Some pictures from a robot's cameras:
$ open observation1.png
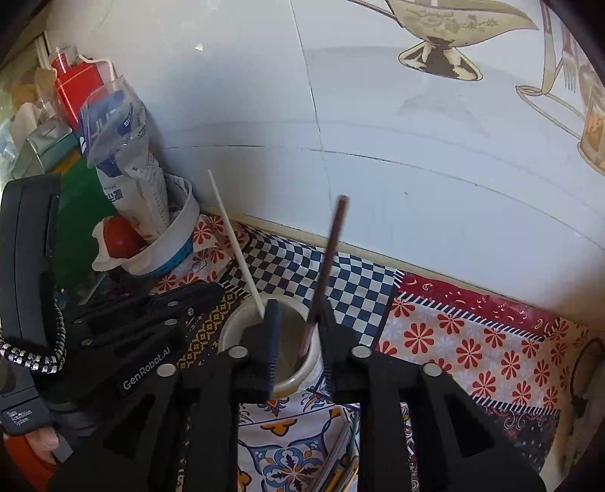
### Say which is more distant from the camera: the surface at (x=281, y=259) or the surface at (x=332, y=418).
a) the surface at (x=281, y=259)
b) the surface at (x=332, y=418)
a)

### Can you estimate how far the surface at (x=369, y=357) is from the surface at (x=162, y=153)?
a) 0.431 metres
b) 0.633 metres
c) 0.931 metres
a)

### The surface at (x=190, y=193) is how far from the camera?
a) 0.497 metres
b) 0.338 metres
b)

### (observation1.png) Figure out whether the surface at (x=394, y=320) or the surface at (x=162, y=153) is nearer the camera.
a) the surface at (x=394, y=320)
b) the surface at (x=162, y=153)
a)

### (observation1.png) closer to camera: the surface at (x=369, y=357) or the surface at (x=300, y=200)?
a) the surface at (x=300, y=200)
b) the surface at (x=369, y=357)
b)

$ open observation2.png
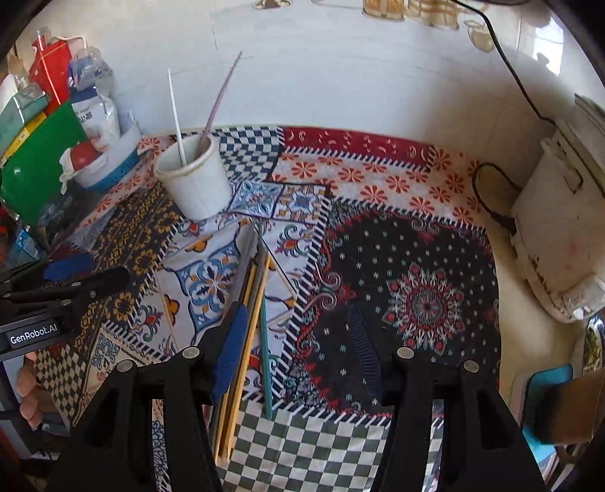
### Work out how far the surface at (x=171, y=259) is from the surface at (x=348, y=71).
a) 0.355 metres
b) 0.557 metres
a)

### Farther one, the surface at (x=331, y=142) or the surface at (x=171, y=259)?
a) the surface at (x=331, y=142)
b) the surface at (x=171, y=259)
a)

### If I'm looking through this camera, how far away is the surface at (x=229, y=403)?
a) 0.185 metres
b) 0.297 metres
a)

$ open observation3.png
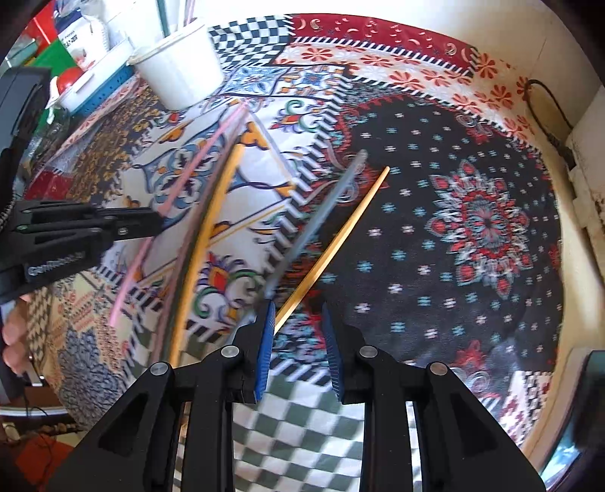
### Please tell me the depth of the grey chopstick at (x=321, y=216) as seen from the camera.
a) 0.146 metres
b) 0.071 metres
a)

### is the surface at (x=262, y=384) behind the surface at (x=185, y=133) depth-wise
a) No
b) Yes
a)

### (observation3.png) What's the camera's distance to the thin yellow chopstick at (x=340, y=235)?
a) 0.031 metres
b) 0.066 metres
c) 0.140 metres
c)

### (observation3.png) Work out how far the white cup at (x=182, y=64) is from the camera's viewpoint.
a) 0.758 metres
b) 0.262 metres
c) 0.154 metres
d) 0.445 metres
c)

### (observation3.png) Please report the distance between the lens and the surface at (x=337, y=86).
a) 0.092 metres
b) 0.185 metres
b)

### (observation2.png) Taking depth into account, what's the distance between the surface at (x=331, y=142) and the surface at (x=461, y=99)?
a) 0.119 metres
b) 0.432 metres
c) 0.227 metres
c)

